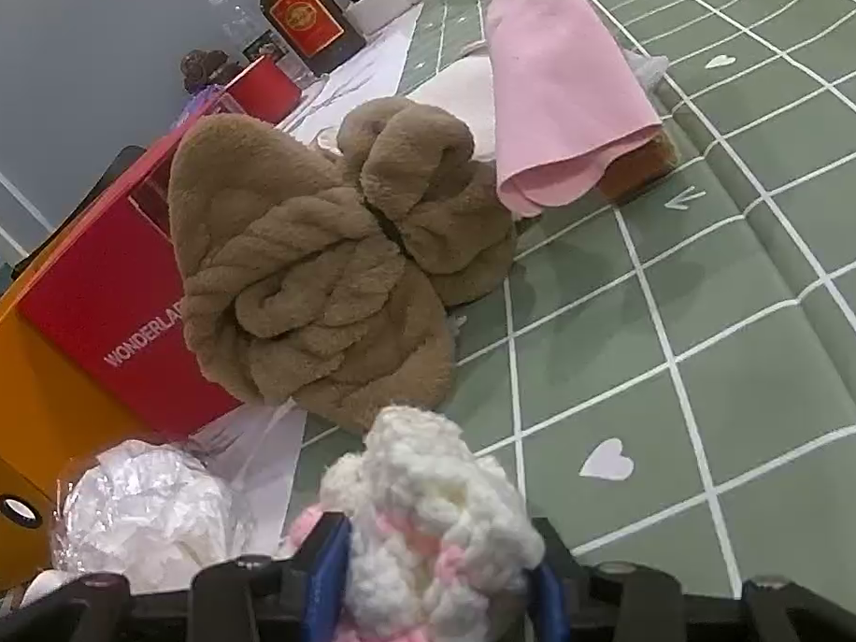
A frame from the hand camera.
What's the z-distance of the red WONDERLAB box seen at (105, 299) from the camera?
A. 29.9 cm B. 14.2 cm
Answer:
A.
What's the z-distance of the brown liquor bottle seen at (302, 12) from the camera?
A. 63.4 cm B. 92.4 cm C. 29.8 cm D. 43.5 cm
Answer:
B.
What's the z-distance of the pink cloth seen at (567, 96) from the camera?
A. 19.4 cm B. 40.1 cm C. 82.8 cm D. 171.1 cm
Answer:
A.
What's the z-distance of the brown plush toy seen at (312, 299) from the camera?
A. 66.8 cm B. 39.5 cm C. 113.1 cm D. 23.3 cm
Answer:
D.
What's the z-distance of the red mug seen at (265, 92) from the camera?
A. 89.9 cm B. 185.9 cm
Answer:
A.
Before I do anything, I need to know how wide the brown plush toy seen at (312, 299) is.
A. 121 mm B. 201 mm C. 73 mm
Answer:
A.
